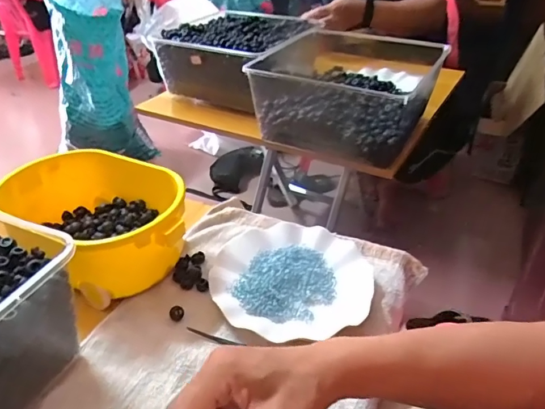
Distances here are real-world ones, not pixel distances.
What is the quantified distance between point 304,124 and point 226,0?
1.287m

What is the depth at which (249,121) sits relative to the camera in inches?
41.87

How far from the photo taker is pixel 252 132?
1.072 m

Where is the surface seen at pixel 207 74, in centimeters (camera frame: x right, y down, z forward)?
(-14.6, -29.1, 101.0)

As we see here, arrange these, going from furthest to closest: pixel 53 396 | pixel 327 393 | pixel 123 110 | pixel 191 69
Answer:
pixel 123 110
pixel 191 69
pixel 53 396
pixel 327 393

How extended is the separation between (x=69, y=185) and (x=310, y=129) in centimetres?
41.9

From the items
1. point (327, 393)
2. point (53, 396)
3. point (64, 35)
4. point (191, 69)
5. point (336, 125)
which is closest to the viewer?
point (327, 393)

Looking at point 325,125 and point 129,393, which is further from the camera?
point 325,125

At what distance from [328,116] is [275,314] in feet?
1.302

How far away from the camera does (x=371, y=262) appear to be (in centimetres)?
56.8

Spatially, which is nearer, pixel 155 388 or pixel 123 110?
pixel 155 388

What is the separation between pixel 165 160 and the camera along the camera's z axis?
2070mm

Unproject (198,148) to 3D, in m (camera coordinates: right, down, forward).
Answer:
(-0.340, -0.256, 2.053)

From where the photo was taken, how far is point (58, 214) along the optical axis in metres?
0.622

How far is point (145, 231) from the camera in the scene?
46.7 centimetres

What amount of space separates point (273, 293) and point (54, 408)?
9.59 inches

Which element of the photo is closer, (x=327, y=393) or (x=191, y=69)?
(x=327, y=393)

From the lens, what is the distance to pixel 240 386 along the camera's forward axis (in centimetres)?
29.8

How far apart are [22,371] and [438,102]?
105.2 cm

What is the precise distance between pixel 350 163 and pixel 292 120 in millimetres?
131

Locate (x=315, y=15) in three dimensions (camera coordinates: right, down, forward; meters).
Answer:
(0.112, -0.496, 1.189)

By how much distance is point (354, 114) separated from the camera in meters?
0.818

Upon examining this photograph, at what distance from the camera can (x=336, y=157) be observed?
2.648 ft
